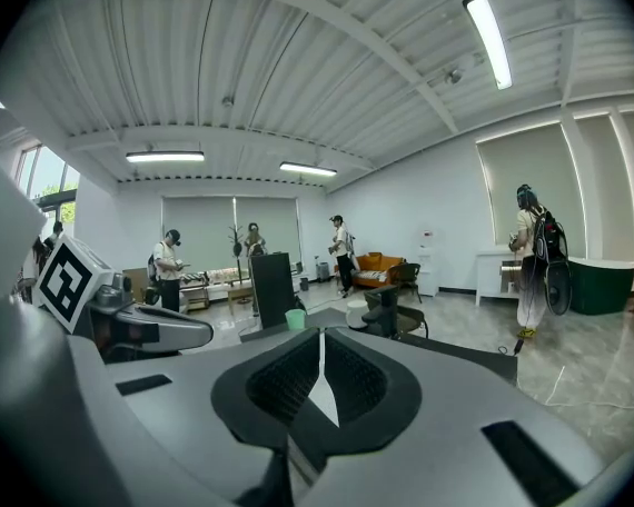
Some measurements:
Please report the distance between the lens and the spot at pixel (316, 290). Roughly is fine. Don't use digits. Four hundred one centimetres.
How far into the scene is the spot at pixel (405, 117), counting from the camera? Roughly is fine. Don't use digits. One hundred ninety-one centimetres.
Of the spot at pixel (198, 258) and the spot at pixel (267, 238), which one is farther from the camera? The spot at pixel (267, 238).
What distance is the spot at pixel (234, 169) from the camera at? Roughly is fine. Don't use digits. Three hundred thirty centimetres.
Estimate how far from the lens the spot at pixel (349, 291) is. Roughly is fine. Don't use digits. Three hundred fifty-five centimetres.
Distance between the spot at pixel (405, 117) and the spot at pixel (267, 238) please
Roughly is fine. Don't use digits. Four hundred centimetres.
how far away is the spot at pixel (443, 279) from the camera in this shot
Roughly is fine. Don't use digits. Two hundred fifty-nine centimetres.
